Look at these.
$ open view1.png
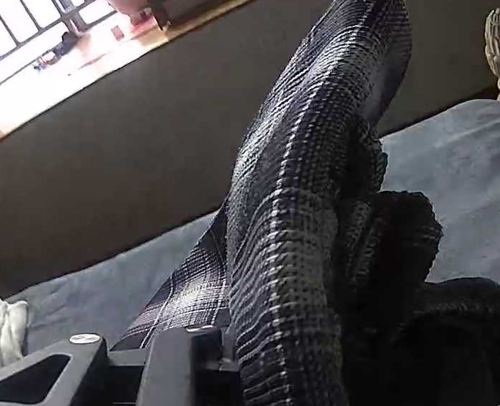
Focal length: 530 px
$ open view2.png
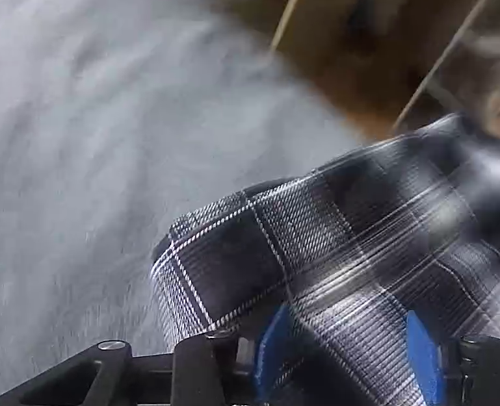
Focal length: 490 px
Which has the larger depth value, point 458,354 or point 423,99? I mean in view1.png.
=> point 423,99
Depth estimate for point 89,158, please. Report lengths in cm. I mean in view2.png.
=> 31.3
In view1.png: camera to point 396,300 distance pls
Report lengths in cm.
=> 9.5
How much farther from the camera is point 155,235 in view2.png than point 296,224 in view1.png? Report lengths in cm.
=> 21.0
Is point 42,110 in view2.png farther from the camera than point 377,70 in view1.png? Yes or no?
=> Yes.
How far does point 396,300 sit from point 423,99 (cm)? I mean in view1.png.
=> 157.4
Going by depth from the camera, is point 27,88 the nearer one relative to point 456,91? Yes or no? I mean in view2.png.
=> Yes.
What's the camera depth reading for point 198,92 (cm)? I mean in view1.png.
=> 150.0
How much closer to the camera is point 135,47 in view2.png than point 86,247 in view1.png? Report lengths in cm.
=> 142.2
